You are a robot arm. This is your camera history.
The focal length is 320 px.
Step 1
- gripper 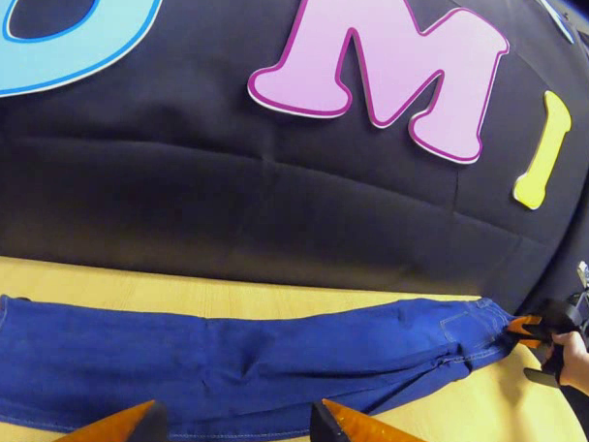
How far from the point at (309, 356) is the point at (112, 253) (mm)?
320 millimetres
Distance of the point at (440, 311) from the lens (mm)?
524 millimetres
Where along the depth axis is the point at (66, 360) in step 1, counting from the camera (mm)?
235 millimetres
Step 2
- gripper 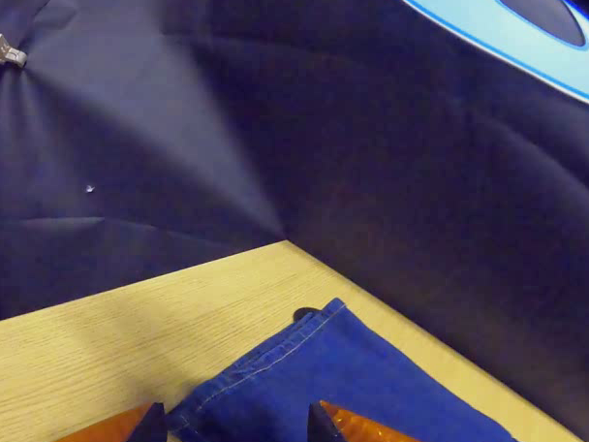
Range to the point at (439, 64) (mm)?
224 millimetres
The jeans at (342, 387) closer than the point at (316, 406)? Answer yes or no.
no
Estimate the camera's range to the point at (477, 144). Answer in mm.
234 millimetres
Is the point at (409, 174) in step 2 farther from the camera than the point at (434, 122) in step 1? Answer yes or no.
no
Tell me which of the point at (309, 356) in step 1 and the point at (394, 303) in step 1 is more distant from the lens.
the point at (394, 303) in step 1
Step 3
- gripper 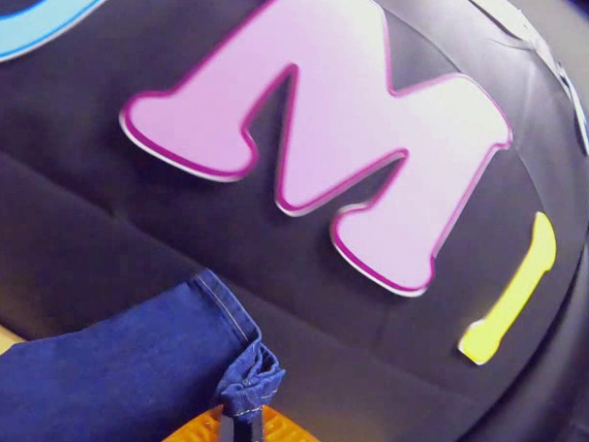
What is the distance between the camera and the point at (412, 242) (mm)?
310 millimetres
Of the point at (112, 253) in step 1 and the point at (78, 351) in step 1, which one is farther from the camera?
the point at (112, 253) in step 1
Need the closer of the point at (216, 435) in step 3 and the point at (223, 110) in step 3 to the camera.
the point at (216, 435) in step 3
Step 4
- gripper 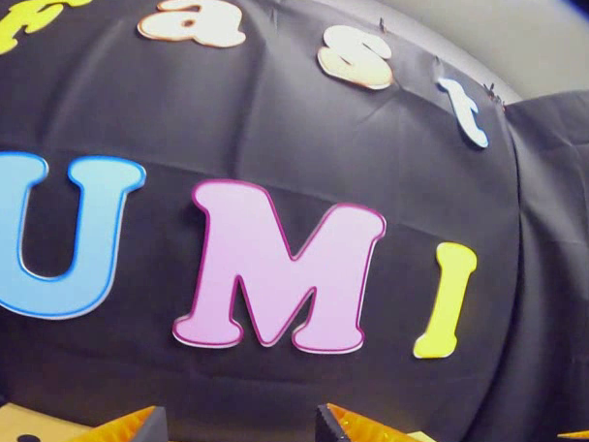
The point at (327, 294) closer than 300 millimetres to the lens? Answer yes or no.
no
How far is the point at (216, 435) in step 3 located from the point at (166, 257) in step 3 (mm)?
190 millimetres
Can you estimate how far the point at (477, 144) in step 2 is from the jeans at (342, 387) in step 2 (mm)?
256 millimetres
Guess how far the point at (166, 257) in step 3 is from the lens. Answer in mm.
248 millimetres
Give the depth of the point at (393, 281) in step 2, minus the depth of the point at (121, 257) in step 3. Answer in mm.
97 millimetres
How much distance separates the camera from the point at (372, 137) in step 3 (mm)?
274 millimetres
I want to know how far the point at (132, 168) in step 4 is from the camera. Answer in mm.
455 millimetres
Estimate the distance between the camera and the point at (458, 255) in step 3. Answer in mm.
339 millimetres
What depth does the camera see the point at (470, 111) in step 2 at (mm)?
226 millimetres
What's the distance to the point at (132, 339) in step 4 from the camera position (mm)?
420 millimetres
